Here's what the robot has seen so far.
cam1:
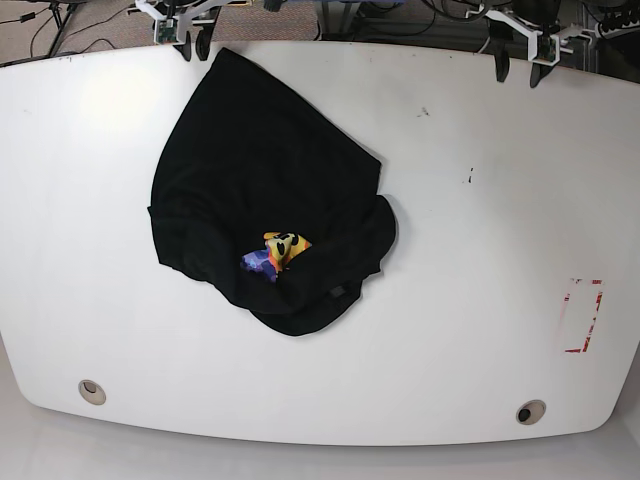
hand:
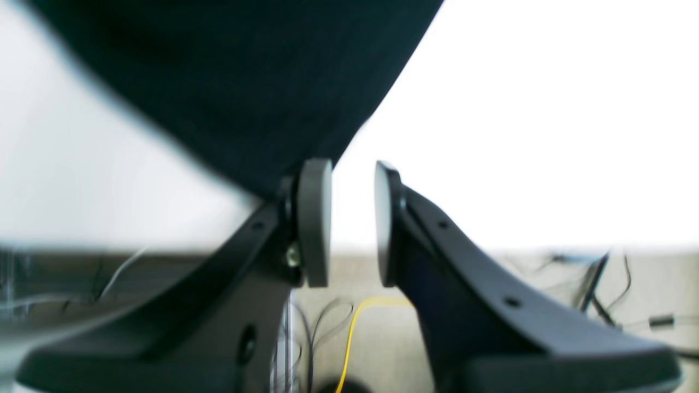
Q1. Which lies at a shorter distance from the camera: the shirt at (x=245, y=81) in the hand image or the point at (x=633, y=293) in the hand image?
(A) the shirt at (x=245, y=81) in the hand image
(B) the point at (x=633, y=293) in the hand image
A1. (A)

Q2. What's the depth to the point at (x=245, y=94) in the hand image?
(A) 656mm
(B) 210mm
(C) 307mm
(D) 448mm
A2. (B)

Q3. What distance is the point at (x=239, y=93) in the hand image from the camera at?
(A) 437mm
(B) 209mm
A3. (B)

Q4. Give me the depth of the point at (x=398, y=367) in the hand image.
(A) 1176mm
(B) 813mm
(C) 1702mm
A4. (B)

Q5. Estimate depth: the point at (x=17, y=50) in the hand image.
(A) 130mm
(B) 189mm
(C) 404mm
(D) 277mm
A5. (B)

